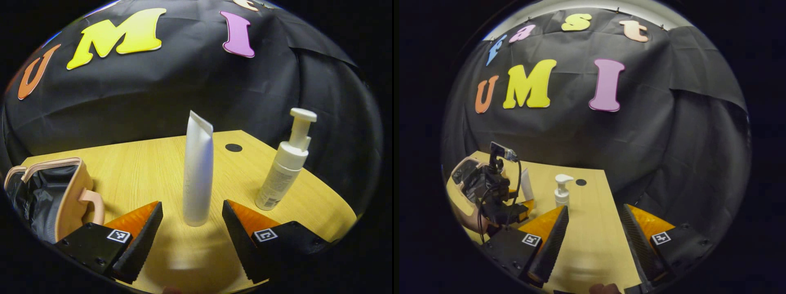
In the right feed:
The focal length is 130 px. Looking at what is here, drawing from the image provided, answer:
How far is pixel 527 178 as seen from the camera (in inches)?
16.03

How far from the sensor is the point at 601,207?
49.2 cm

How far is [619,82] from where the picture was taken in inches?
25.80

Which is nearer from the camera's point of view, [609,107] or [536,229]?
[536,229]

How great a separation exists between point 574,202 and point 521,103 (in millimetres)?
695

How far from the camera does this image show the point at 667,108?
71.3 cm

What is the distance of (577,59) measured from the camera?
1.978ft

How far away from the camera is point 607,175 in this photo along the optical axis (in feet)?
2.834

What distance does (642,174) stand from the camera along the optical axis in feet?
2.829

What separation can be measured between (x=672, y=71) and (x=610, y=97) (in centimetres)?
52.1

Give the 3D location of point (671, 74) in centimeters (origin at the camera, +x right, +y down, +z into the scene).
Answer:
(52.6, -56.3, 64.5)

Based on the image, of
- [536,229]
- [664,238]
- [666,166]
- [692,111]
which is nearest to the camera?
[664,238]

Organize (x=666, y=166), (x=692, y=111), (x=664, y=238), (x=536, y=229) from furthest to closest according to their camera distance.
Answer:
(x=666, y=166)
(x=692, y=111)
(x=536, y=229)
(x=664, y=238)

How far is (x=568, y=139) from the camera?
2.544ft

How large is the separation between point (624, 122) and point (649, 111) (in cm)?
18.0

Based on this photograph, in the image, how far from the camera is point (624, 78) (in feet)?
2.120

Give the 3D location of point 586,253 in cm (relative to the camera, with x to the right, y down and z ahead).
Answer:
(-1.1, 34.7, 26.8)

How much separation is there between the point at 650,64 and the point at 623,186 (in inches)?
38.03

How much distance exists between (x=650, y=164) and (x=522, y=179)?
77.3cm

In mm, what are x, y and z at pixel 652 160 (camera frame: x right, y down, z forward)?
(418, 92, 828)

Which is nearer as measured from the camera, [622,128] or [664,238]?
[664,238]

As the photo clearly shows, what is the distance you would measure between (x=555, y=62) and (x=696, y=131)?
0.909 metres

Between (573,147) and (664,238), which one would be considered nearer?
(664,238)
